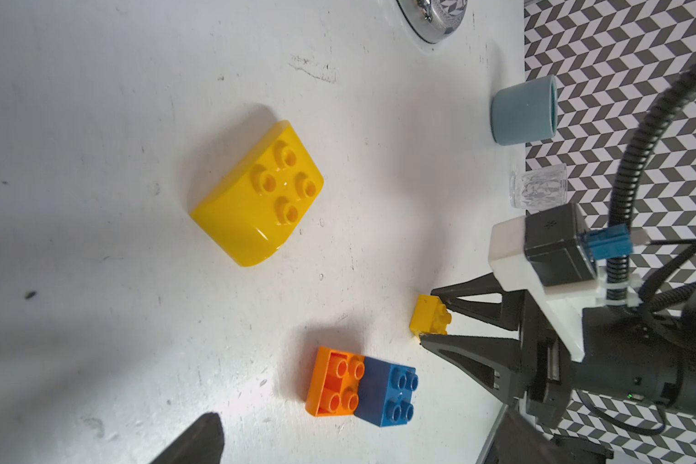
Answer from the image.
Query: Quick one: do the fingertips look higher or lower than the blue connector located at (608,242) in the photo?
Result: In the photo, the fingertips appear lower than the blue connector located at (608,242).
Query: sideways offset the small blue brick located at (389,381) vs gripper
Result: Taken left-right from the claw, the small blue brick located at (389,381) is located 2.8 cm to the right.
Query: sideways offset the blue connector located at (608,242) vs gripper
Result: Taken left-right from the claw, the blue connector located at (608,242) is located 13.4 cm to the right.
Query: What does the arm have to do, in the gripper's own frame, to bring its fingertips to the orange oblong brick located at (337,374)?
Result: In the end effector's own frame, reaching the orange oblong brick located at (337,374) takes a move of 0.1 cm to the left, 4.8 cm down and 5.7 cm forward.
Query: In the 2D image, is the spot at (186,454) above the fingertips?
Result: No.
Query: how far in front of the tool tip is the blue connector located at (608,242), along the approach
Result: Counting only the direction the gripper points, the blue connector located at (608,242) is ahead of the jaw tips by 7.5 cm.
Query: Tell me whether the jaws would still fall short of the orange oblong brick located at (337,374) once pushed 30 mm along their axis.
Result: Yes.
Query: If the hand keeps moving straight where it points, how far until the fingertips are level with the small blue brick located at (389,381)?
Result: The remaining forward travel before the fingers are even with the small blue brick located at (389,381) is 6.1 cm.
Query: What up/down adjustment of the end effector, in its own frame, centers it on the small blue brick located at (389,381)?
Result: The TCP, moving up or down in the gripper's frame to center on the small blue brick located at (389,381), needs to go 5.8 cm down.
